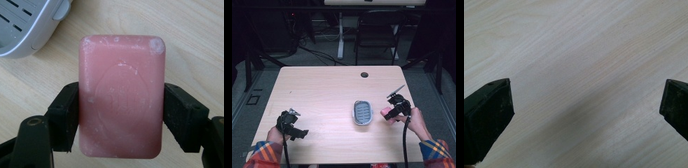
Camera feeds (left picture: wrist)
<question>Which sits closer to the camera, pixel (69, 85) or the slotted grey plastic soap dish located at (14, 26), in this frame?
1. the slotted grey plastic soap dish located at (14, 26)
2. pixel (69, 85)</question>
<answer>2</answer>
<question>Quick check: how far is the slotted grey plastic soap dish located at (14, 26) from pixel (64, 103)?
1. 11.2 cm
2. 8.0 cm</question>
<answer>1</answer>
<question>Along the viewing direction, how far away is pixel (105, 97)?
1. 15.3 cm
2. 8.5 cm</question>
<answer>2</answer>
